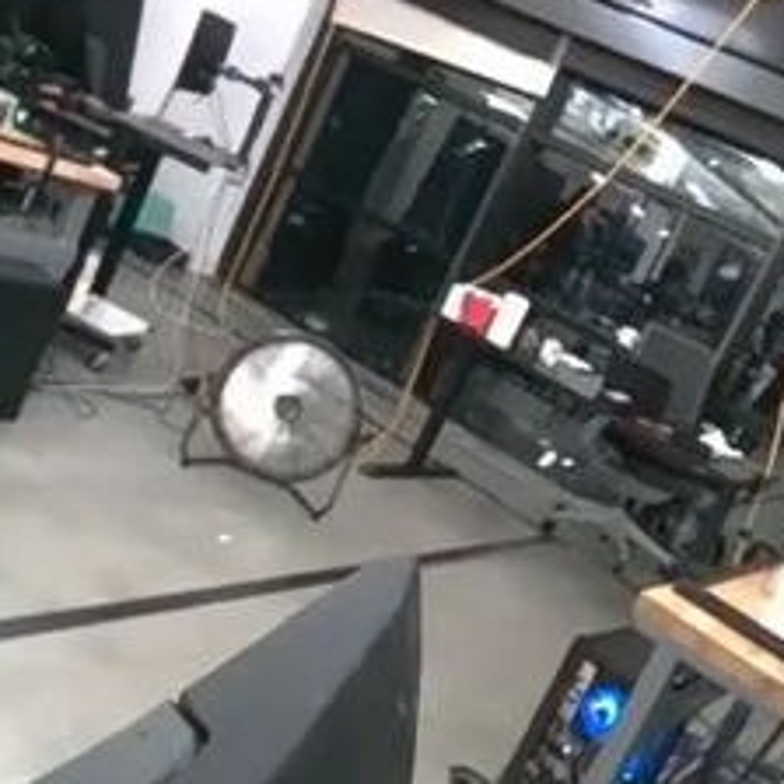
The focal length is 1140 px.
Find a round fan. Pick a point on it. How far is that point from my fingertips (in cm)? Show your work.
Where the fingertips would meet: pixel (641, 621), depth ≈ 11.0 cm
Round fan: pixel (285, 386), depth ≈ 433.3 cm
Forward = object depth - fingertip depth = 433.3 - 11.0 = 422.3 cm
Right of the fingertips ≈ -96.7 cm
Down from the fingertips ≈ -15.8 cm
Distance = √(forward² + right² + down²) = √(422.3² + (-96.7)² + (-15.8)²) = 433.5 cm
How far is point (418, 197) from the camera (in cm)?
569.1
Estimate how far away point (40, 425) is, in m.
4.01
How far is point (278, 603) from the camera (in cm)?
354.3
